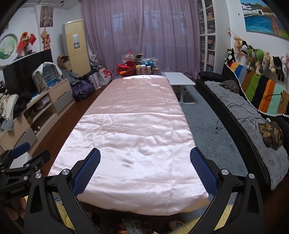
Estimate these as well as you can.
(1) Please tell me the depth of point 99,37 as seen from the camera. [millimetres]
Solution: 1847 mm
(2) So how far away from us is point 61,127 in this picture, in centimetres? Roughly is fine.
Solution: 116 cm
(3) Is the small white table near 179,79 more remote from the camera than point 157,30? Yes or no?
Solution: no
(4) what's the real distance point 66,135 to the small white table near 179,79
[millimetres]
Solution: 1523 mm
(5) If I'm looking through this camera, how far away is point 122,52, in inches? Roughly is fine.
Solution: 82 in
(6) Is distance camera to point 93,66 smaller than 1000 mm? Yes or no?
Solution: no
